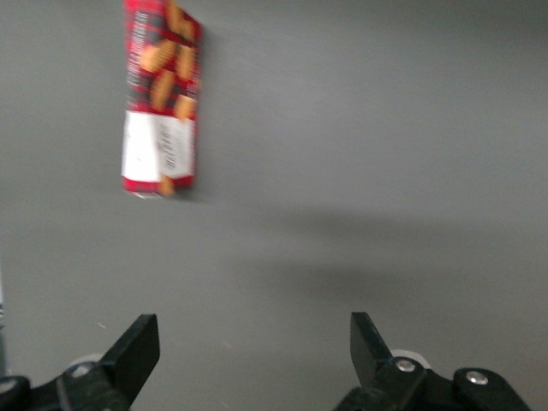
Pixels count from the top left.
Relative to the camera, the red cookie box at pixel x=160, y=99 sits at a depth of thirty-eight centimetres.
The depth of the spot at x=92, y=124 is forty-seven centimetres.
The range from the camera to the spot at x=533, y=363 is forty-seven centimetres.
